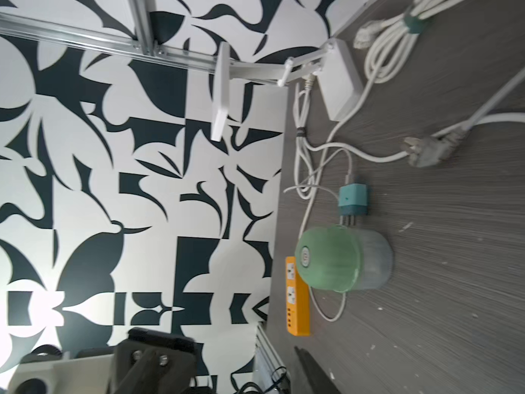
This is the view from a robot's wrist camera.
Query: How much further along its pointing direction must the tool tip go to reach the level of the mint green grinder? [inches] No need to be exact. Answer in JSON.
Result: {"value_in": 8}
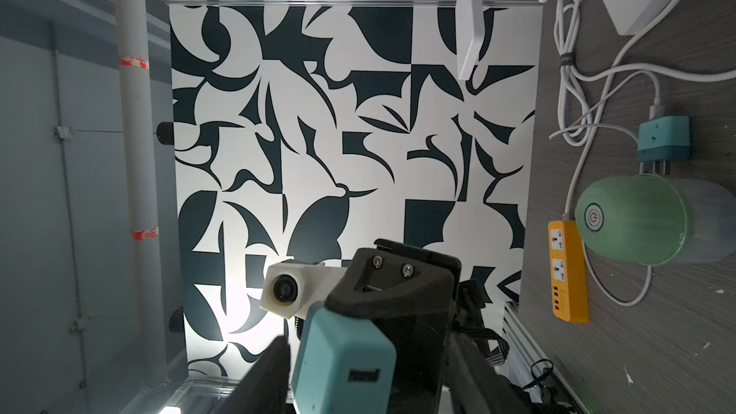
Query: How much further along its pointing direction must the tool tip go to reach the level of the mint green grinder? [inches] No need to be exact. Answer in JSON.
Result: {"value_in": 7}
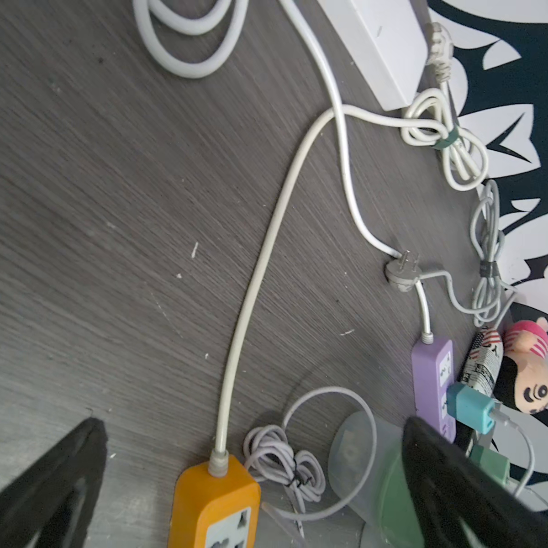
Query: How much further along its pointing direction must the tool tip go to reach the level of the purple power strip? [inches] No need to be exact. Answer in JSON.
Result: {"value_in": 9}
